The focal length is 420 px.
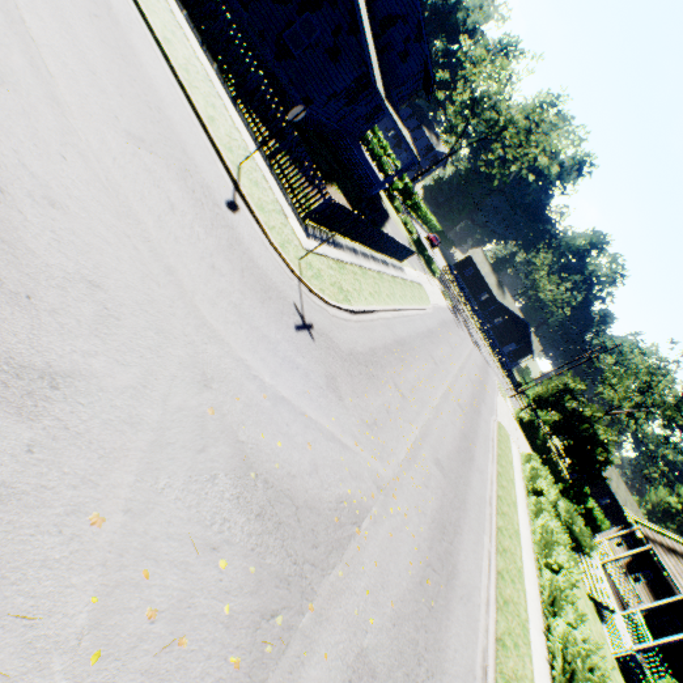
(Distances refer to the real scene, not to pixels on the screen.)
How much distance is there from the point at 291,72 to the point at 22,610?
22.7m

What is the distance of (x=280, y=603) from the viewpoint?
5.23 metres

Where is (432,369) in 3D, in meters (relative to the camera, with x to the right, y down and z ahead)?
(4.34, 1.33, 19.60)

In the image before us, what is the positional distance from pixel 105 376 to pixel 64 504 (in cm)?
146

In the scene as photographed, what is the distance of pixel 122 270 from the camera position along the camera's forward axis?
588cm

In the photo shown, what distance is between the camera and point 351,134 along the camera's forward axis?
34490 mm

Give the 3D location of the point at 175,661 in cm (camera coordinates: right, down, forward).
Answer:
(-150, 291, 392)

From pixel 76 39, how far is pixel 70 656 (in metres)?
9.70

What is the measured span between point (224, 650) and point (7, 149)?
6295mm

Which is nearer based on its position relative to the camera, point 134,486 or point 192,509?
point 134,486

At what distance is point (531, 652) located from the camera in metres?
11.4

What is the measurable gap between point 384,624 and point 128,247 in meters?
7.02

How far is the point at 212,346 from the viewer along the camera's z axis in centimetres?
668

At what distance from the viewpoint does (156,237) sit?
22.6 feet

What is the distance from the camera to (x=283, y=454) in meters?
6.79

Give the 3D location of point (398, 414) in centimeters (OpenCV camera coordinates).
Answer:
(172, 216, 1241)

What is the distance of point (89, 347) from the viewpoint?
4.84 metres

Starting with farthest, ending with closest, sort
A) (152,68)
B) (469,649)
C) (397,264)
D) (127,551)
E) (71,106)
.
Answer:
(397,264) → (152,68) → (469,649) → (71,106) → (127,551)

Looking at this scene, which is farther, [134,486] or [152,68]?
[152,68]

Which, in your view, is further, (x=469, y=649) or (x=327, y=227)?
(x=327, y=227)

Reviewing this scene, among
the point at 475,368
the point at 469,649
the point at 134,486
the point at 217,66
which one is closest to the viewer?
the point at 134,486

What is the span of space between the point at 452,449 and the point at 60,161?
14.0 metres

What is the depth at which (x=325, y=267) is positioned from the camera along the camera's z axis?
43.7 feet
